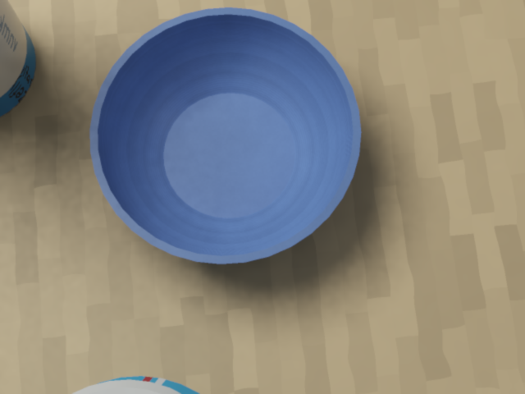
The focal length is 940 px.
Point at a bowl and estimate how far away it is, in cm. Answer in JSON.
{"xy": [225, 135], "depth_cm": 38.7}
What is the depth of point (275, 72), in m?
0.39
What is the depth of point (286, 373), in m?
0.36
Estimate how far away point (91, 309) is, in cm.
37.2
